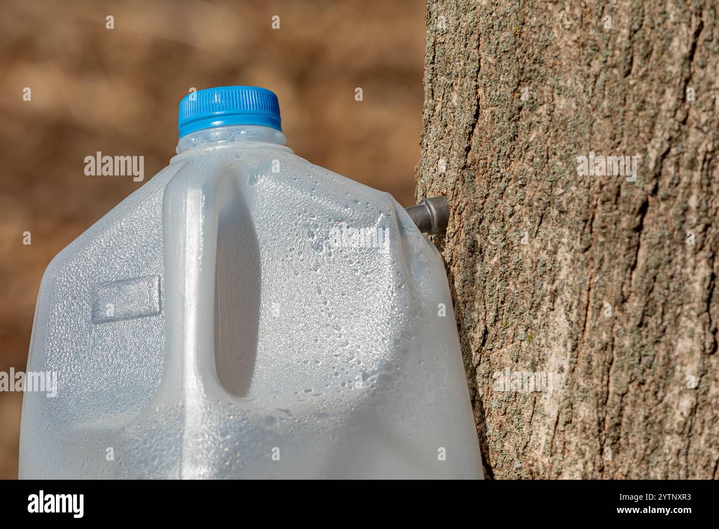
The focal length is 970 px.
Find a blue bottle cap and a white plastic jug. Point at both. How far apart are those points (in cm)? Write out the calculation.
Blue bottle cap: pixel (229, 109), depth: about 39.6 cm
White plastic jug: pixel (249, 323), depth: about 37.2 cm
Offset across the image: about 8.7 cm
Depth offset = 39.6 - 37.2 = 2.4 cm
Distance = sqrt(offset across the image^2 + depth offset^2) = sqrt(8.7^2 + 2.4^2) = 9.0 cm
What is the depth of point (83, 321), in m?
0.397
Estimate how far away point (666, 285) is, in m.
0.343
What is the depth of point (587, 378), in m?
0.361
